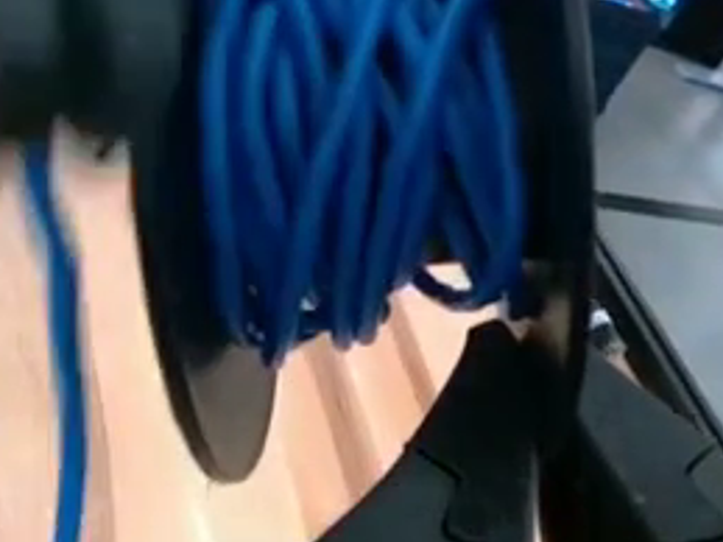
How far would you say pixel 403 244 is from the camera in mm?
100

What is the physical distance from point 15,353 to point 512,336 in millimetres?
318

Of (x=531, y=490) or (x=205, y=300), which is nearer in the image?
(x=531, y=490)

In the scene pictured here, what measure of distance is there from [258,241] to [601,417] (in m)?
0.042

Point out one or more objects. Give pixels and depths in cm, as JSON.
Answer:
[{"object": "spool", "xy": [367, 169], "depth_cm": 9.6}]

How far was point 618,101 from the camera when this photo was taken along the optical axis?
2.747m

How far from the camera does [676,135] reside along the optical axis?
274.2cm

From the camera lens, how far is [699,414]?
1.653 ft

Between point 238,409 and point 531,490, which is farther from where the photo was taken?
point 238,409

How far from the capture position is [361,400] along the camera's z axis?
0.427 metres

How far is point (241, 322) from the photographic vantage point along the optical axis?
10.5 cm

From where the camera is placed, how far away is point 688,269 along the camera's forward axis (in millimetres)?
2203

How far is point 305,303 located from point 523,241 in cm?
2.5

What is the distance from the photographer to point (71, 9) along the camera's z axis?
3.10 inches

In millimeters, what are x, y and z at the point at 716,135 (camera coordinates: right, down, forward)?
(1181, -450, 2858)

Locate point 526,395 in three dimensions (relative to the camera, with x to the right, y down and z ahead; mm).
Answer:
(15, 11, 83)

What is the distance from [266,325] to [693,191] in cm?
262.0

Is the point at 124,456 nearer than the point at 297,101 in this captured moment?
No
